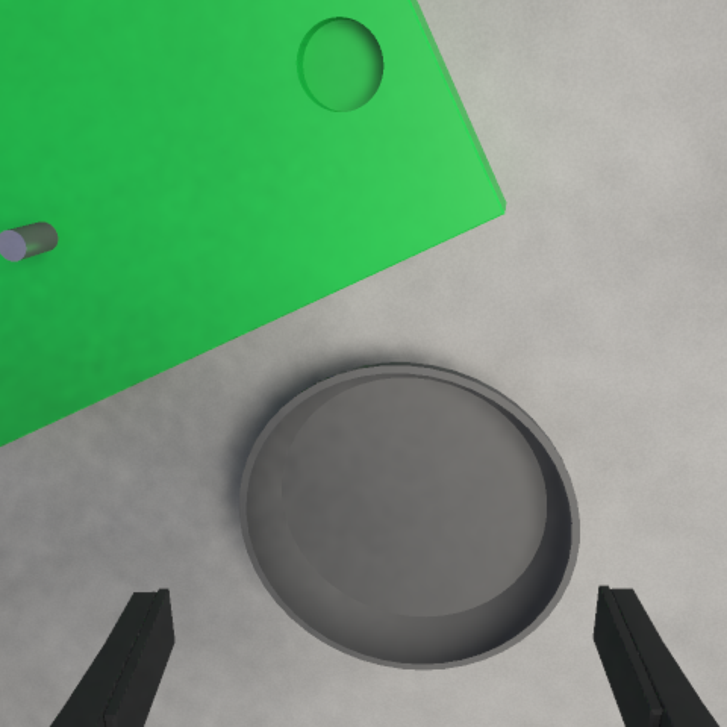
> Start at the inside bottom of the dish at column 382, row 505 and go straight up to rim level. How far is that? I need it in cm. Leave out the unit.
1.5
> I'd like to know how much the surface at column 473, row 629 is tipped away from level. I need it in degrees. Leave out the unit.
61
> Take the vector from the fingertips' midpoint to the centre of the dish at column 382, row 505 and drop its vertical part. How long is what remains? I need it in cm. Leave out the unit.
3.8
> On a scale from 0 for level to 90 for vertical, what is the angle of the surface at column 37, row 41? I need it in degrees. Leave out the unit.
0
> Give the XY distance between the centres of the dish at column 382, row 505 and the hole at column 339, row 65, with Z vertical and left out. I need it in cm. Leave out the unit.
13.2
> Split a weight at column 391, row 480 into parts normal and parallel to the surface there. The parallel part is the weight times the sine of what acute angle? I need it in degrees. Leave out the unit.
0
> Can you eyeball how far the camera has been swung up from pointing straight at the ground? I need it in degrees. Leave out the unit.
22
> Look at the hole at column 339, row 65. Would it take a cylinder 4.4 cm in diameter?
no
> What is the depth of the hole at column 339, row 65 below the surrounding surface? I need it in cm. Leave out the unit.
0.6
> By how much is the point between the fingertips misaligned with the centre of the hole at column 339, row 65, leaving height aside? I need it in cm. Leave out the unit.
9.7
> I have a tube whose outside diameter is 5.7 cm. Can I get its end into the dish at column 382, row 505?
yes
